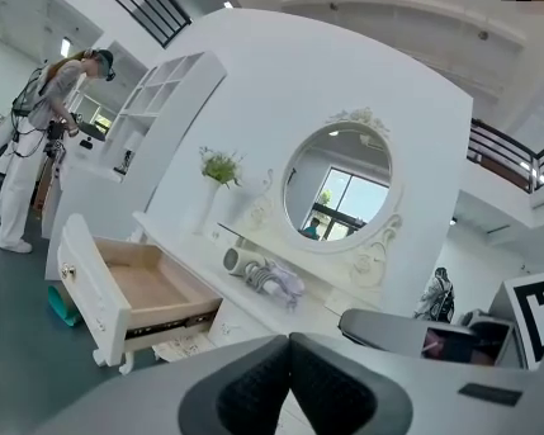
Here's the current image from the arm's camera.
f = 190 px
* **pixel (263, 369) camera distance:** 70 mm
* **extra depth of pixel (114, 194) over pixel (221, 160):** 354 mm
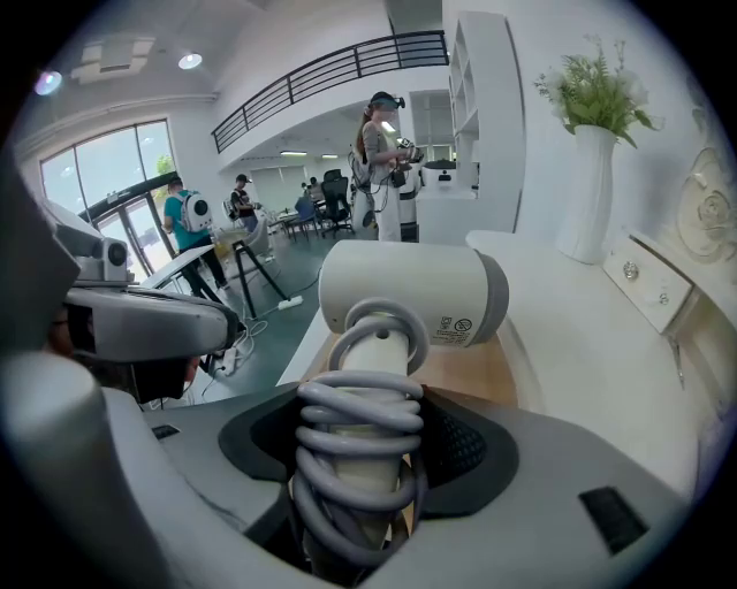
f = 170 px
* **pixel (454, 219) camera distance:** 919 mm
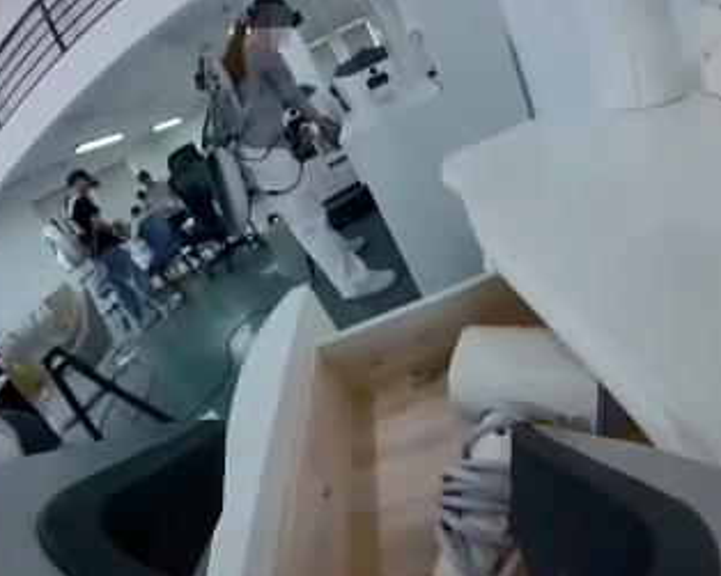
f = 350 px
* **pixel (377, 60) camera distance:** 2107 mm
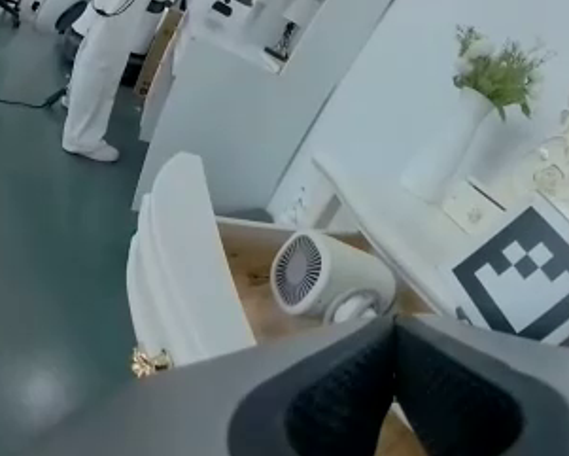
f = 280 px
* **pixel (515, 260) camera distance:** 99 mm
